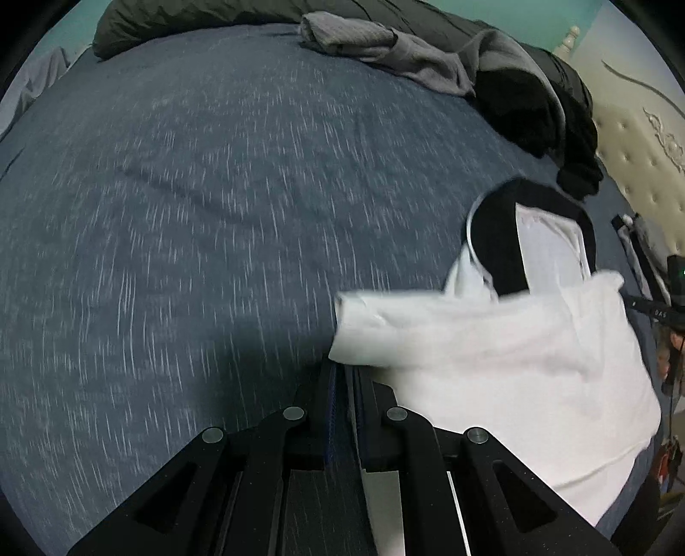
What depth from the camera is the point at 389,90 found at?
0.280 metres

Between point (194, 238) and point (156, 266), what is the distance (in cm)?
2.6

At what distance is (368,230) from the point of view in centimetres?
15.6

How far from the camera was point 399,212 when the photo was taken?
6.67 inches

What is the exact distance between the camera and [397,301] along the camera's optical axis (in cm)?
12.9

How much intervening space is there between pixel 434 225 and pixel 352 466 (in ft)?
0.515

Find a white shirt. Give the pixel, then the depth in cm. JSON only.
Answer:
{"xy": [513, 354], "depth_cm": 13.8}

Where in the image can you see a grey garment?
(385, 46)

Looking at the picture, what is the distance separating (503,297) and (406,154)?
0.477 feet

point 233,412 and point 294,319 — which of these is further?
point 294,319

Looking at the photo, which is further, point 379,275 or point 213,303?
point 379,275

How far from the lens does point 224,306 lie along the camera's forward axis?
4.61 inches

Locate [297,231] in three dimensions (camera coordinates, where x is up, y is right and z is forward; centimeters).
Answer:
(3.3, -2.6, 14.4)

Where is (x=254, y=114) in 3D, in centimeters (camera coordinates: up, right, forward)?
(15.8, -7.9, 18.8)

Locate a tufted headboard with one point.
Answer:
(633,141)

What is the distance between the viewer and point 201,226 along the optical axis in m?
0.131

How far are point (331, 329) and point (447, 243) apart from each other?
3.99 inches

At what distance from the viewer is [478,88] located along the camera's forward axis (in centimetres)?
32.7

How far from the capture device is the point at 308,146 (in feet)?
0.590

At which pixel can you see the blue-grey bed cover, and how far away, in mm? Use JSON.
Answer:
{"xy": [192, 213], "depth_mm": 133}

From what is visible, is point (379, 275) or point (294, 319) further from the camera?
point (379, 275)

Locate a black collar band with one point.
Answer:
[501, 239]
